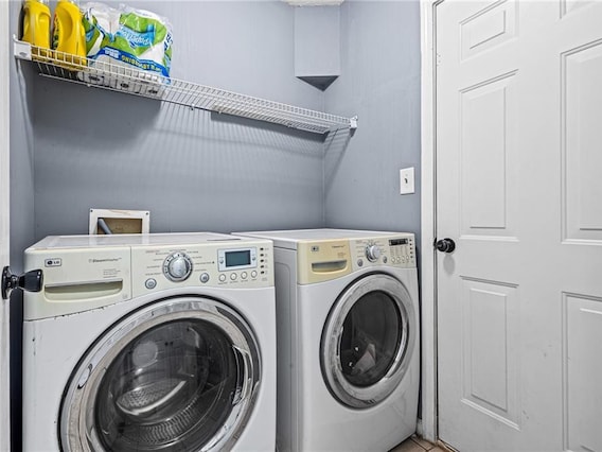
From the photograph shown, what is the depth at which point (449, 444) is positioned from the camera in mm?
1552

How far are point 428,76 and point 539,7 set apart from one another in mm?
454

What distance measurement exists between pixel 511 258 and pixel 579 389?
46 centimetres

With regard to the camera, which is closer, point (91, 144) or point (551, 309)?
point (551, 309)

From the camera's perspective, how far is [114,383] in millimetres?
1007

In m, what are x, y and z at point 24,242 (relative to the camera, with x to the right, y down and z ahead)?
(-0.96, 0.06, 1.18)

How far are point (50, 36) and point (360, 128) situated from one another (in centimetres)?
150

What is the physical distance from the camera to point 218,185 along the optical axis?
1.92 metres

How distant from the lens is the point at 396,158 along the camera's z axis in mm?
1802

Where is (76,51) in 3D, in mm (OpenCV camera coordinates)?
(-817, -635, 1244)

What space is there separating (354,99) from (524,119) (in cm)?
100

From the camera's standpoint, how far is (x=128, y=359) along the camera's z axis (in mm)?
1024

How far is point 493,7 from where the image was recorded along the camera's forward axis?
4.53ft

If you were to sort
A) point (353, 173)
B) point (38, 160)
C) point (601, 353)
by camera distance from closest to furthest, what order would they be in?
point (601, 353) < point (38, 160) < point (353, 173)

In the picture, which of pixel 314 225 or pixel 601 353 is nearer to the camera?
pixel 601 353

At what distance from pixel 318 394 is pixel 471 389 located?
675 mm

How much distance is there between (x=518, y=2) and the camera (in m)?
1.30

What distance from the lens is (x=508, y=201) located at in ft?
4.38

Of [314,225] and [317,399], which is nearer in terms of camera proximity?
[317,399]

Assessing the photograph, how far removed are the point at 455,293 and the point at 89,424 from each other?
1.40 meters

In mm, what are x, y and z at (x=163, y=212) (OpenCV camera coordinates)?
(-694, -67, 1739)

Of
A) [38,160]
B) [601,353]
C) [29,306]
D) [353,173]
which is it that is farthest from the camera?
[353,173]

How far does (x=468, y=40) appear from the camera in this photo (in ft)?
4.80
